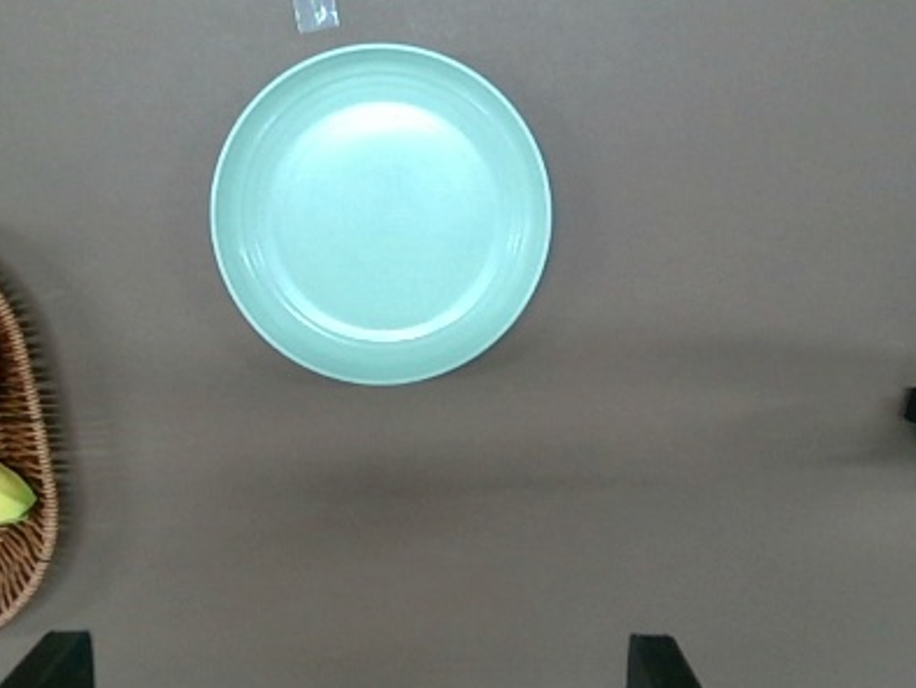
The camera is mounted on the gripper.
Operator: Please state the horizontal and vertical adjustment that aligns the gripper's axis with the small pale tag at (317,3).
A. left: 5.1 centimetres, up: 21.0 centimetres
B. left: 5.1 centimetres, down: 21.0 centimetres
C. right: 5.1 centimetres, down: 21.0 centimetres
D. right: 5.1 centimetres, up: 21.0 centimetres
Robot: A.
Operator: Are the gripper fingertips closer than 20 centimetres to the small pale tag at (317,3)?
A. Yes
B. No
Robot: B.
